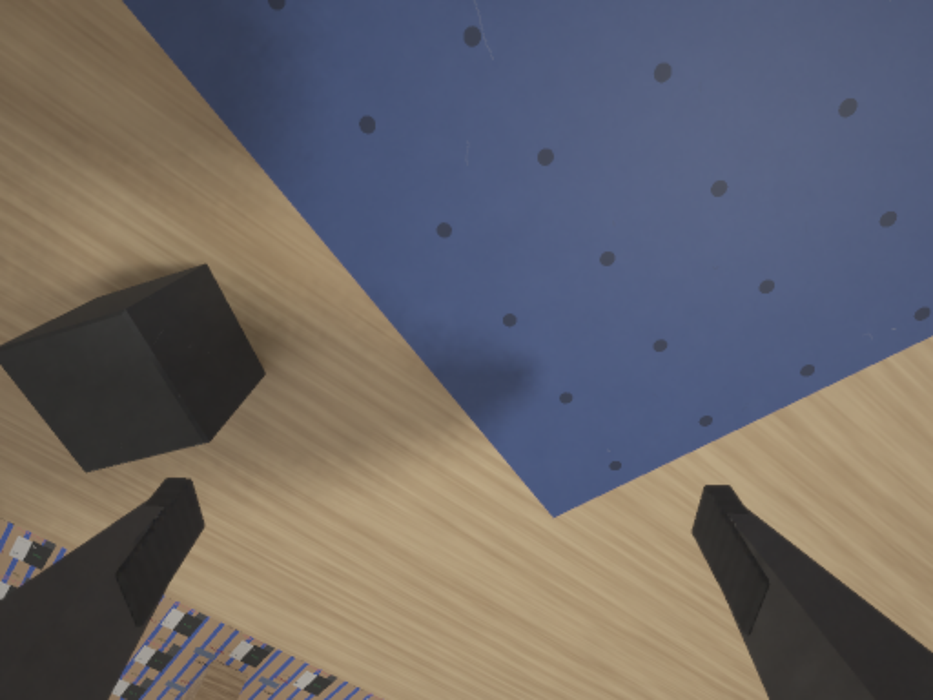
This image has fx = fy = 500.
1. Determine whether the block at pixel (137, 369) is positioned to the right of the gripper in the frame.
no
2. Operator check: the spot at pixel (622, 86) left or right of TCP?
right
3. how far to strafe and how far to raise or lower to aim at the spot at pixel (862, 363)
Round it. Write numbers in words.
right twelve centimetres and up zero centimetres
4. Does the spot at pixel (563, 451) appear on the left or right relative to the tool tip?
right
5. After a 3.9 centimetres push forward along its pointing axis, is the end effector still shy of the block at pixel (137, 369)?
no
6. Would the jaws have to travel up or down in the wrist-cam image to be aimed directly at the spot at pixel (622, 86)?
up
